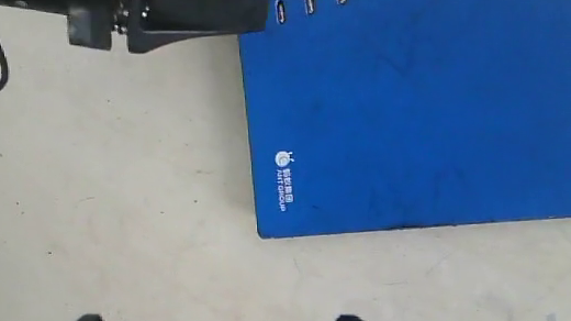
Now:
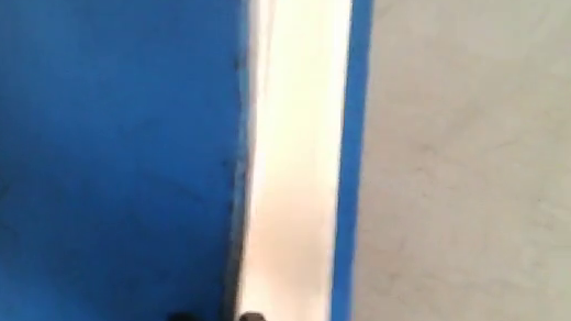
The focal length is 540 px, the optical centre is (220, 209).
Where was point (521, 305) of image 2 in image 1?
out of view
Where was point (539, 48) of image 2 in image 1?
out of view
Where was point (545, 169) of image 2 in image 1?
out of view
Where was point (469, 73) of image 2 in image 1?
out of view
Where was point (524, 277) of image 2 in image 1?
out of view
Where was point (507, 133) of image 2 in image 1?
out of view
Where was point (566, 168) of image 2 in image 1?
out of view
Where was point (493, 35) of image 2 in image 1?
out of view
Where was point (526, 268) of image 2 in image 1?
out of view
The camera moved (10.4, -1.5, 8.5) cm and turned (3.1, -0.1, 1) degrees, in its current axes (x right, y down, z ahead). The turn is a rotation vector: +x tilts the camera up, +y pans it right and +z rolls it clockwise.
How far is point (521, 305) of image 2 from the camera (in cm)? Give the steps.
Match in image 1: out of view, so can't triangulate
Estimated depth ~ 17.0 cm
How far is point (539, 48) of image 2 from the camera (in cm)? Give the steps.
Match in image 1: out of view, so can't triangulate
Estimated depth ~ 17.0 cm
